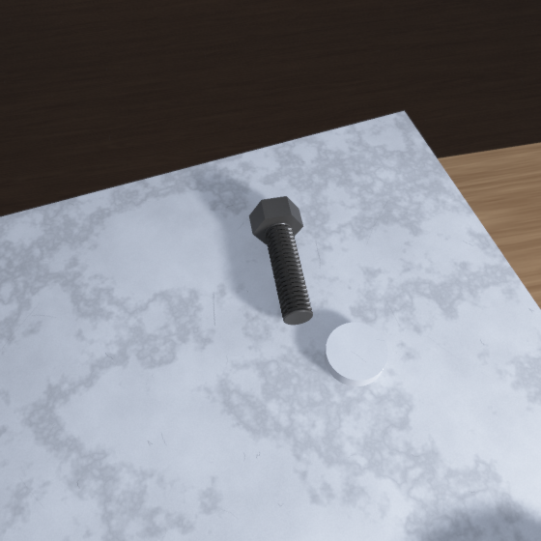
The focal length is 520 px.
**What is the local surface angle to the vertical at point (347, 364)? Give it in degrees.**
90

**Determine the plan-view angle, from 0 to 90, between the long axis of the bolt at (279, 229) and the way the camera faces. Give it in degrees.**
10

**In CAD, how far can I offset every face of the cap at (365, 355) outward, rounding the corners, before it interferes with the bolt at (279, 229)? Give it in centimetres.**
1.5

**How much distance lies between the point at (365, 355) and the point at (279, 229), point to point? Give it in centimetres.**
10.0

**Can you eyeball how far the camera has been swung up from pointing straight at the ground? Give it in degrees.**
31

